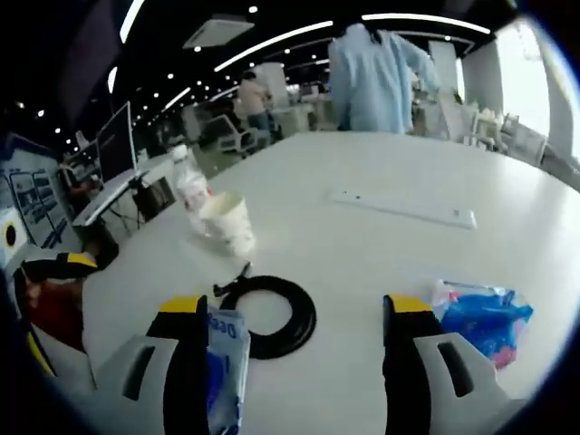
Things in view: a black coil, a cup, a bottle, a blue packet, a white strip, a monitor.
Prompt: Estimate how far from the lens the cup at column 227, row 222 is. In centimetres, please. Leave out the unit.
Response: 24.6

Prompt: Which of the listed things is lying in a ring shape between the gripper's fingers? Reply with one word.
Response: Coil

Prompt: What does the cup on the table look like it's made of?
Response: Paper

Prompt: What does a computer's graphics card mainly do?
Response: Renders images for the display

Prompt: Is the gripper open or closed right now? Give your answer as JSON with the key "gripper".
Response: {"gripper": "open"}

